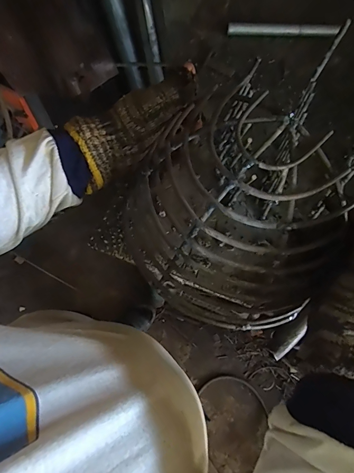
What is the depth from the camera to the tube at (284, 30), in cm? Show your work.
Opposite edges: (227, 29), (340, 29)
Actual size parallel to the image plane ≈ 18.7 cm
Size in the image = 340 - 227 = 113 px
Focal length ≈ 340 px
Distance from the camera = focal length · actual size / size in the image = 340 · 18.7 / 113 = 56.3 cm
